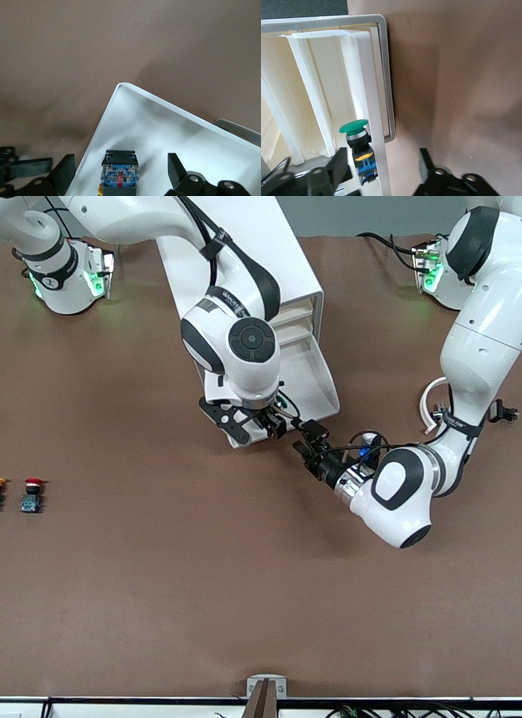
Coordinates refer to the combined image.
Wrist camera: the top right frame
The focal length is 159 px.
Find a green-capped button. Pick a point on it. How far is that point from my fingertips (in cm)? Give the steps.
Where the fingertips would meet: pixel (382, 159), depth ≈ 16.4 cm
Green-capped button: pixel (357, 141), depth ≈ 20.8 cm
Forward = object depth - fingertip depth = 20.8 - 16.4 = 4.4 cm
Right of the fingertips ≈ -3.6 cm
Down from the fingertips ≈ -0.8 cm
Straight-line distance = √(forward² + right² + down²) = √(4.4² + (-3.6)² + (-0.8)²) = 5.7 cm
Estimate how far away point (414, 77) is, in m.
0.24
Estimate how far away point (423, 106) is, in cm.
23.5
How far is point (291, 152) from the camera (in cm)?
31.1
